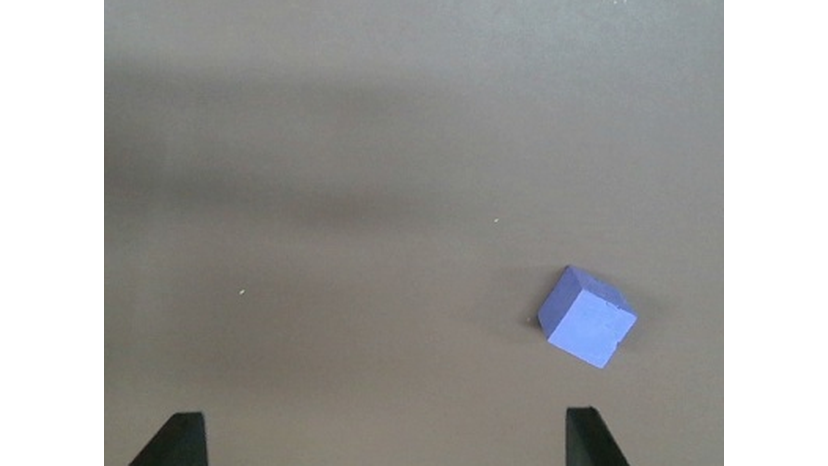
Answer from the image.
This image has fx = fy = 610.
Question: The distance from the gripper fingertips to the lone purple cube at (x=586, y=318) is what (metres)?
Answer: 0.404 m

